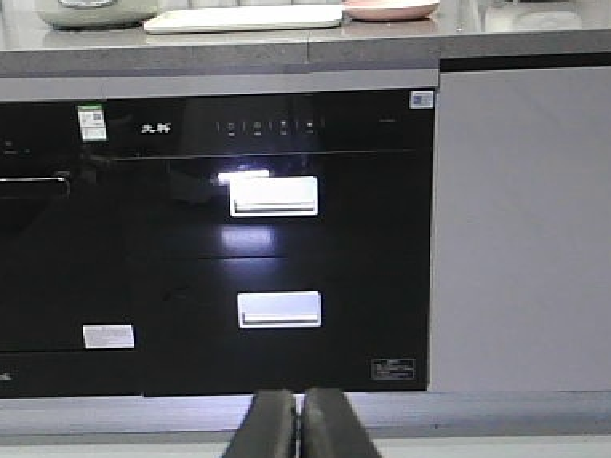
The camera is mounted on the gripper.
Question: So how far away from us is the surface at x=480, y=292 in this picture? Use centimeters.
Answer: Roughly 153.4cm from the viewpoint.

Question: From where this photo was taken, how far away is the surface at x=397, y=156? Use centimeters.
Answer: That's 143.5cm.

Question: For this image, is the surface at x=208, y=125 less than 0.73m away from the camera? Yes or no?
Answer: no

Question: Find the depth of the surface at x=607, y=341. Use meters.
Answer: Depth: 1.571m.

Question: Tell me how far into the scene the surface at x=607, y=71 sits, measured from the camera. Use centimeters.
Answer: That's 136.6cm.

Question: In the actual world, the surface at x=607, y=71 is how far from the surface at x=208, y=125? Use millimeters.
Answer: The distance is about 692mm.

